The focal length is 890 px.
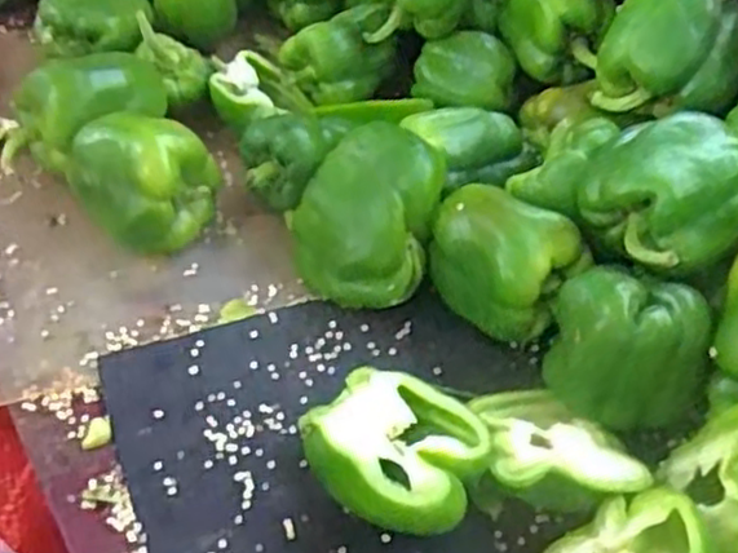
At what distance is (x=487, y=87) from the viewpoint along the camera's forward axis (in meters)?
0.72

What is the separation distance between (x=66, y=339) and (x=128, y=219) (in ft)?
0.30

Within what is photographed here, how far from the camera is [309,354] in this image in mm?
593

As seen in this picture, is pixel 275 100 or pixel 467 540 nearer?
pixel 467 540

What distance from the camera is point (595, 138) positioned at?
0.59 metres

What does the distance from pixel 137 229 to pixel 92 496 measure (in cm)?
19.2

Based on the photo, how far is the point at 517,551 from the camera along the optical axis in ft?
1.66

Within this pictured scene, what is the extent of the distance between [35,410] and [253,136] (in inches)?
9.50

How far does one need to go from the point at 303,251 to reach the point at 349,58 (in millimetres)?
193

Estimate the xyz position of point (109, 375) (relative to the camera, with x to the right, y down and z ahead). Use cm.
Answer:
(-16.5, 6.2, 57.0)

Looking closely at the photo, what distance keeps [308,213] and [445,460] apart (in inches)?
8.33

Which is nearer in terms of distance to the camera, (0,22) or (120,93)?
(120,93)

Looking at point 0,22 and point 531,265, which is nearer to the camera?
point 531,265

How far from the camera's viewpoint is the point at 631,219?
0.55m

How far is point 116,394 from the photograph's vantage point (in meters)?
0.56

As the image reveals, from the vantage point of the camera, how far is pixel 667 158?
524 mm

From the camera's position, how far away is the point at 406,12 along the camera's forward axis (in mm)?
704

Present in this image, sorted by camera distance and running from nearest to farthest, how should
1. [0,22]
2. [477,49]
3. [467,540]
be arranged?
[467,540]
[477,49]
[0,22]

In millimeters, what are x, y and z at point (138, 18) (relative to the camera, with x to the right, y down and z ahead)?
(-189, -212, 718)

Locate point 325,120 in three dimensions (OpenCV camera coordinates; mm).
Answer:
(-35, -122, 691)

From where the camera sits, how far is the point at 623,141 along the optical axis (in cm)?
55.4

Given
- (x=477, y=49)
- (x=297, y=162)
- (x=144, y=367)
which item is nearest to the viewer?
(x=144, y=367)

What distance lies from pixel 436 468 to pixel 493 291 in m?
0.14
